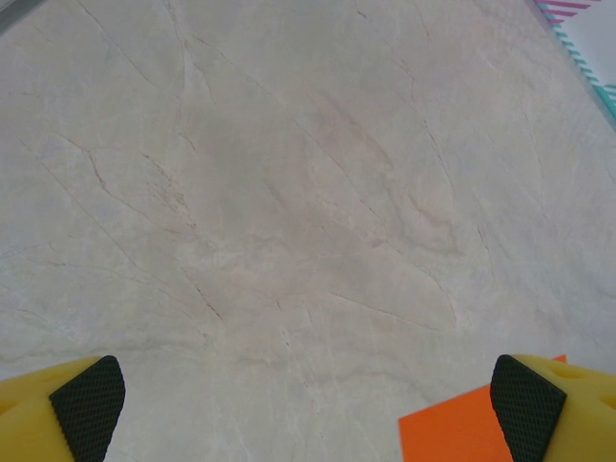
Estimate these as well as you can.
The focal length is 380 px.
Which is farther away in this picture, the sheet at x=457, y=430 or point x=264, y=371?
sheet at x=457, y=430
Give me the depth of point x=501, y=17. [centimeters]
34
the depth at point x=577, y=141 (centimeters)?
38
Please tell me whether point x=103, y=117 or point x=564, y=175 is farther from the camera.
point x=564, y=175
Checking: how far is point x=140, y=149 from my camera right now (centimeters)?
23
